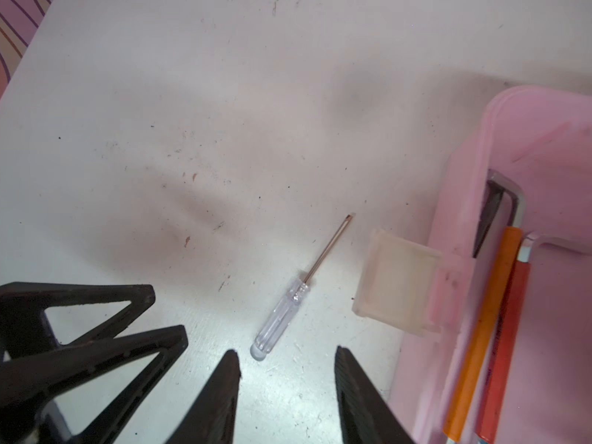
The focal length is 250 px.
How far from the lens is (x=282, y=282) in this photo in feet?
0.756

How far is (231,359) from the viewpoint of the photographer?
0.086 meters

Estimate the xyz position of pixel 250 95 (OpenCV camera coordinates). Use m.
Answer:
(-0.050, -0.128, 0.265)

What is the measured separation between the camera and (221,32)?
0.281 meters

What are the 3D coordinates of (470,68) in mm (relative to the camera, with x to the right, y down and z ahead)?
(163, -136, 243)

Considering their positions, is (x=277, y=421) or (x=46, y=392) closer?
(x=46, y=392)

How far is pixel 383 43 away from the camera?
0.256 meters

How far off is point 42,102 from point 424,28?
17.89 inches

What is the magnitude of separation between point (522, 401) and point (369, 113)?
25.3 centimetres

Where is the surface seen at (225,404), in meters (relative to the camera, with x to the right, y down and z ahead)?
(-0.021, 0.050, 0.071)

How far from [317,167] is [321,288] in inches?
4.23

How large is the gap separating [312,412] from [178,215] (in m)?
0.214

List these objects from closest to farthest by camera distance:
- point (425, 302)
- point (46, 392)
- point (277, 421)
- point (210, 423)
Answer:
point (210, 423) → point (46, 392) → point (425, 302) → point (277, 421)

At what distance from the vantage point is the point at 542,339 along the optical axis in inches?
7.96

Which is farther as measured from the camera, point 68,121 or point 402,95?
point 68,121

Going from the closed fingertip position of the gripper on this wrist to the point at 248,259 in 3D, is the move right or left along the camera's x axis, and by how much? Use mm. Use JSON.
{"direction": "left", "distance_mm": 40}

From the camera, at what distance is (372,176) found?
0.237 m

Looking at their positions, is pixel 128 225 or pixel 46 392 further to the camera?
pixel 128 225

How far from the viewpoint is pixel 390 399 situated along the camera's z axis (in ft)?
0.662

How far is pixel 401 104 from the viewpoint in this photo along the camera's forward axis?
0.245 metres

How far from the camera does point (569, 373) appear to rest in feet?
0.647

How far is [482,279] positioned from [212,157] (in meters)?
0.269

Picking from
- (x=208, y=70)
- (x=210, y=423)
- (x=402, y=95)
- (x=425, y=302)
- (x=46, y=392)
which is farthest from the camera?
(x=208, y=70)

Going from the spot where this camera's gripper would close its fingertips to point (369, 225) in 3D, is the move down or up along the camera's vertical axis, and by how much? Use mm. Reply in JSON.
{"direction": "up", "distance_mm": 47}

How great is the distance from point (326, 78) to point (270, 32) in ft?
0.283

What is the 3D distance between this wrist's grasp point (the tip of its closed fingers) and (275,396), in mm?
155

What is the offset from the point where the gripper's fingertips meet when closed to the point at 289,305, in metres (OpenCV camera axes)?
(-0.001, 0.021, 0.132)
